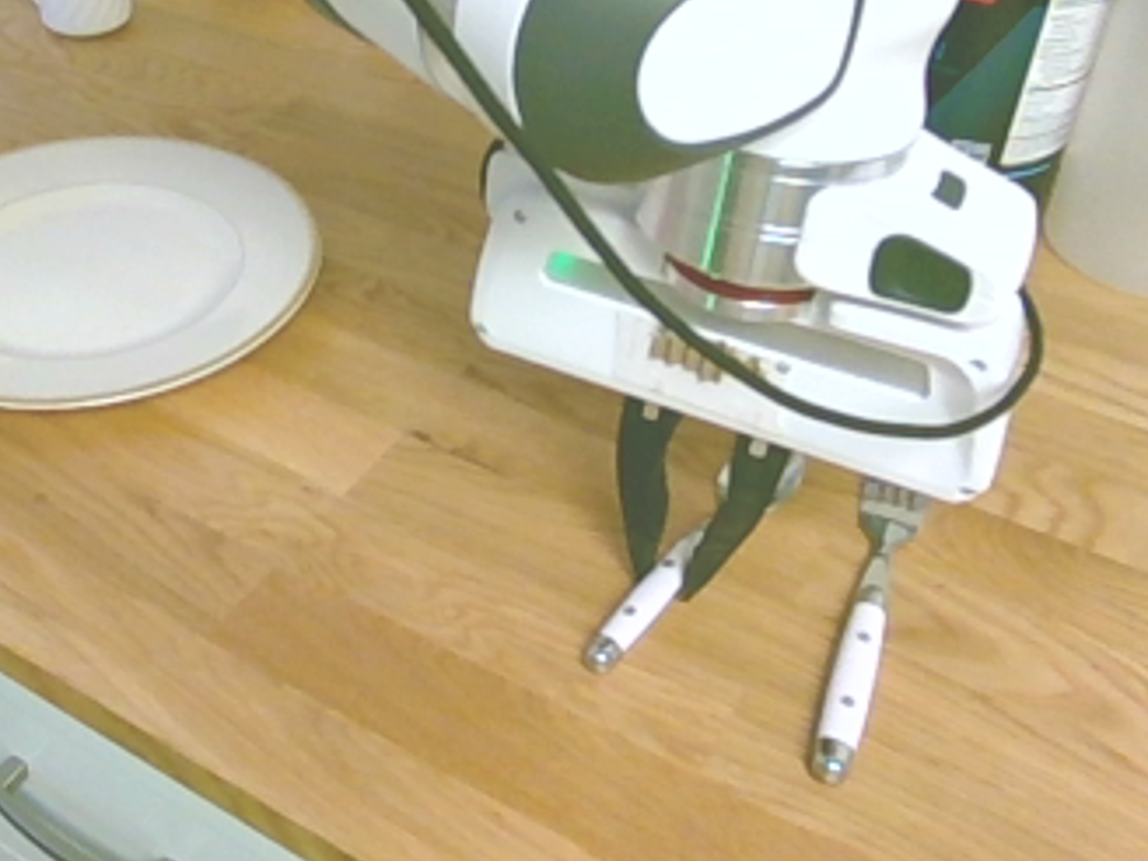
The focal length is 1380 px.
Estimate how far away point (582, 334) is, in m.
0.517
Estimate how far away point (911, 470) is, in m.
0.474
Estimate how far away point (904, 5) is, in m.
0.388
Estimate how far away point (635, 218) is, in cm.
48.3
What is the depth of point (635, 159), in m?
0.357
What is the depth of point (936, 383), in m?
0.457
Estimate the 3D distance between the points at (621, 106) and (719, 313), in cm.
16.1
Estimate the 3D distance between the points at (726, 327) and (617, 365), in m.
0.046
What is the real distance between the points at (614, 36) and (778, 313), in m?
0.174
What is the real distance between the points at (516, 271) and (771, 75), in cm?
17.4
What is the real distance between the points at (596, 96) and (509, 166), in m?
0.172
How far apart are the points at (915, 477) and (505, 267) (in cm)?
16.3
